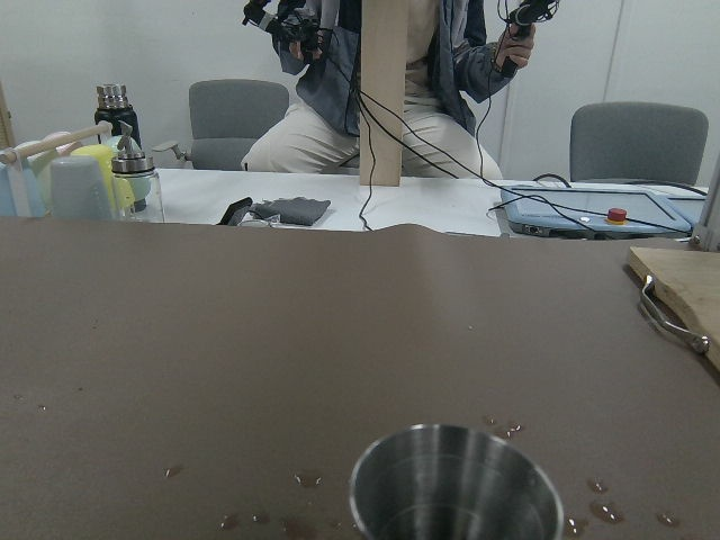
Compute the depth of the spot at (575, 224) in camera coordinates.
87.6 cm
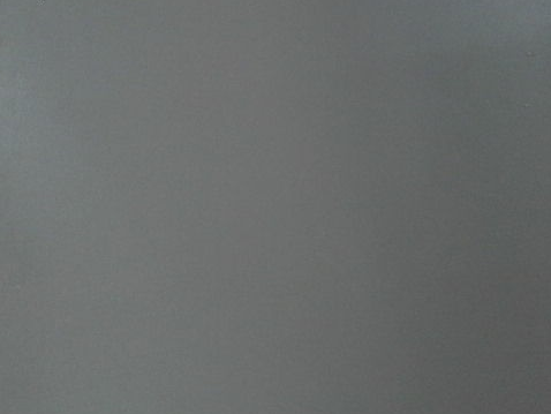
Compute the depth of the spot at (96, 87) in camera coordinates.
42.0 cm
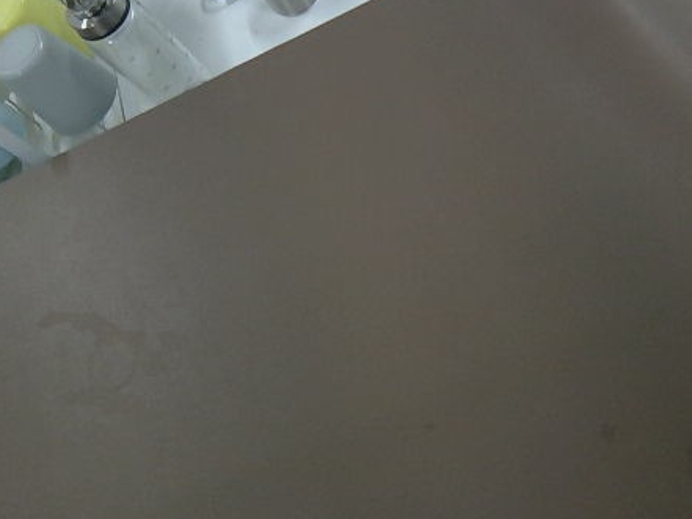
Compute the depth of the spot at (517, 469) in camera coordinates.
43.3 cm
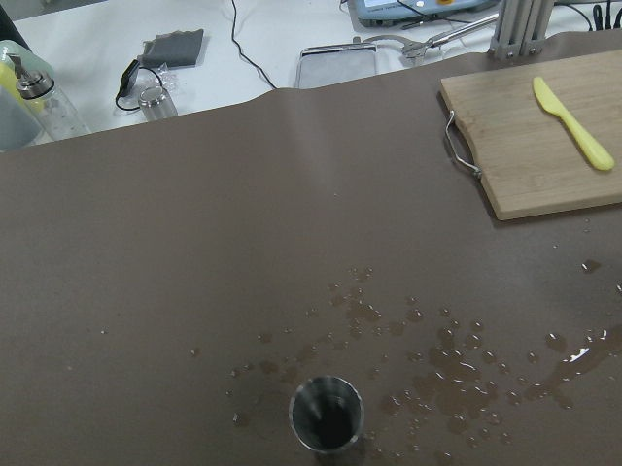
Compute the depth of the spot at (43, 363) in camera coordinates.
46.7 cm
